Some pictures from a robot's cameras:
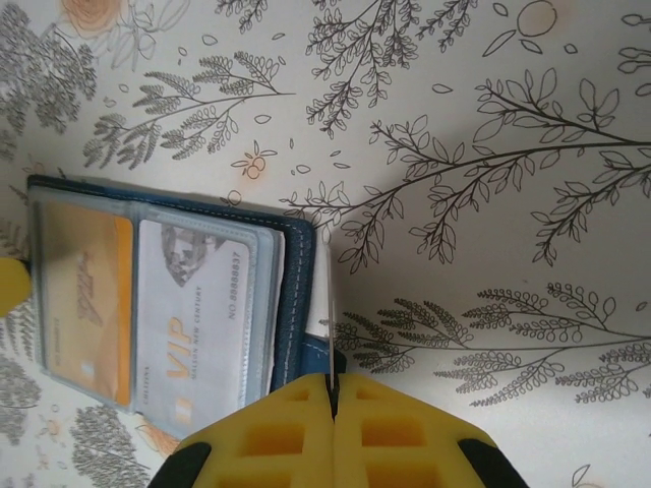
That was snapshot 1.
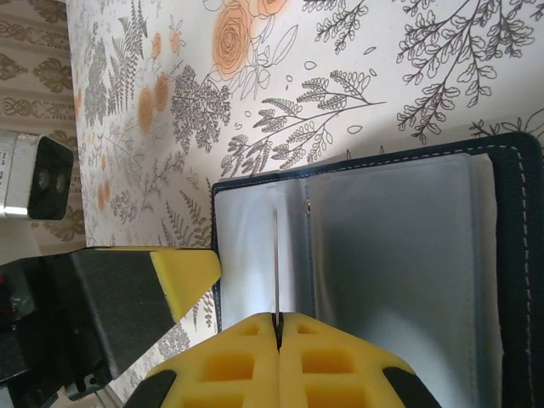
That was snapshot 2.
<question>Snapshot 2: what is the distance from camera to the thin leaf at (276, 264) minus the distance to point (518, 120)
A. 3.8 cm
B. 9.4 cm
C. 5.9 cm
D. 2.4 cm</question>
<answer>C. 5.9 cm</answer>
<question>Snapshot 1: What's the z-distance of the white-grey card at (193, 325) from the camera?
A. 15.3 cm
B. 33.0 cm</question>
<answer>A. 15.3 cm</answer>
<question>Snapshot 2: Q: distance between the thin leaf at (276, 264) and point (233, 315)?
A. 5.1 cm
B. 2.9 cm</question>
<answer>A. 5.1 cm</answer>
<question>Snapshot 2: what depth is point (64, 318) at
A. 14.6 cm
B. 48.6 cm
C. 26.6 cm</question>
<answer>A. 14.6 cm</answer>
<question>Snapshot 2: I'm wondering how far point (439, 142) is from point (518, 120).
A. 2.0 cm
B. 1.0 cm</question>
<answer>A. 2.0 cm</answer>
